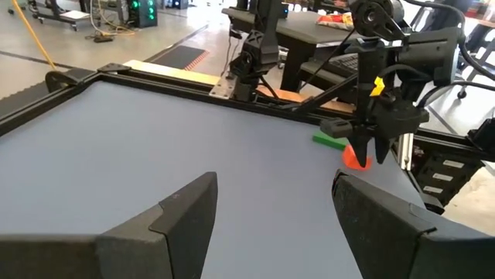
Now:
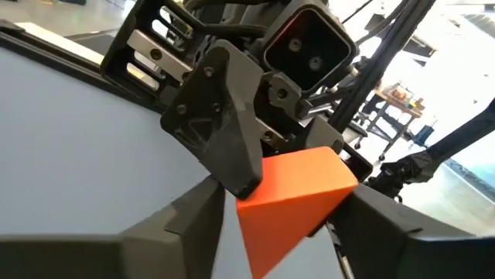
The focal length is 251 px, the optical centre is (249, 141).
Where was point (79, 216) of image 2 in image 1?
hidden
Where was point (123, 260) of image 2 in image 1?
on the gripper
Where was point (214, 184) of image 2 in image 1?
on the gripper
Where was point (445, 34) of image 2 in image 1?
out of view
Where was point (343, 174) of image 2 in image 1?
moved
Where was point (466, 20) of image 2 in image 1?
out of view
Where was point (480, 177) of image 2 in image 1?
out of view
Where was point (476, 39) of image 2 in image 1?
out of view
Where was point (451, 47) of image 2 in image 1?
out of view
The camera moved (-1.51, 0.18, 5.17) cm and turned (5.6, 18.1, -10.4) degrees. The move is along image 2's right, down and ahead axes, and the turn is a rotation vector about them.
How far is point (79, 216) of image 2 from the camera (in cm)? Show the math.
In image 1: hidden, so can't triangulate
Depth by eye ~ 27.8 cm
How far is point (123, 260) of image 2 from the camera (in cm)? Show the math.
In image 1: it moves with the camera, so can't triangulate
Depth by eye ~ 3.8 cm
